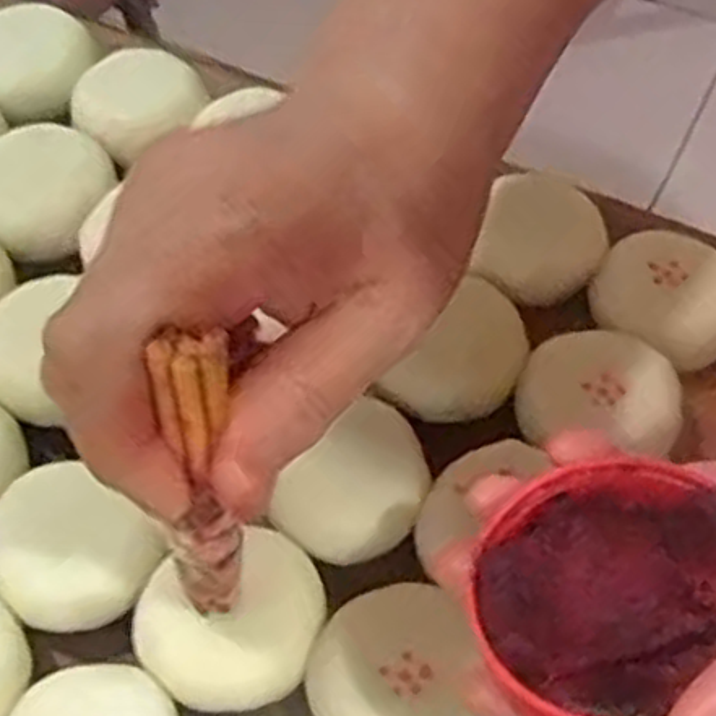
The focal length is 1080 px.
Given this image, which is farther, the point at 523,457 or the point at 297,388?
the point at 523,457

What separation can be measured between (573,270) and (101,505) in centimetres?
17.2

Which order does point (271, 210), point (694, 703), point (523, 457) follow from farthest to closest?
point (523, 457), point (271, 210), point (694, 703)

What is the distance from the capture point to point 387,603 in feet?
0.953

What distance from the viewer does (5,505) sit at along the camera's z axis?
1.001 ft

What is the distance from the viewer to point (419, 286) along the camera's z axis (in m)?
0.241

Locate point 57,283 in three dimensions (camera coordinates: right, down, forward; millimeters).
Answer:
(-96, -24, 352)

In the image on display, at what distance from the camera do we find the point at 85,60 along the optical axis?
0.418 m

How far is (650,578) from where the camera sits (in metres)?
0.242

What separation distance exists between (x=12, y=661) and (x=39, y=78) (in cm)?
22.4

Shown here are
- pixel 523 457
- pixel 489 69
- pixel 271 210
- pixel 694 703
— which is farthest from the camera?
pixel 523 457

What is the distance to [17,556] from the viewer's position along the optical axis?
295 millimetres

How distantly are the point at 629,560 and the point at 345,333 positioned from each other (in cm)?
8.4

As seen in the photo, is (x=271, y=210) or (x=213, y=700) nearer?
(x=271, y=210)

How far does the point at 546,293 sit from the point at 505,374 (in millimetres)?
36

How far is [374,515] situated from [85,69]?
219 mm

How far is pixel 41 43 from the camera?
0.416 m

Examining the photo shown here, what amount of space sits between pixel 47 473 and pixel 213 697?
0.081 metres

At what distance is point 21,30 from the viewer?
0.420 metres

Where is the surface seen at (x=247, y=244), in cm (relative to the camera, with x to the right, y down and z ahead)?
(-2.2, -2.2, 21.6)

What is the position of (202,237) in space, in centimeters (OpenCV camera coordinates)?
(-3.0, -2.3, 21.3)

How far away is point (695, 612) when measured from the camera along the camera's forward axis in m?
0.226
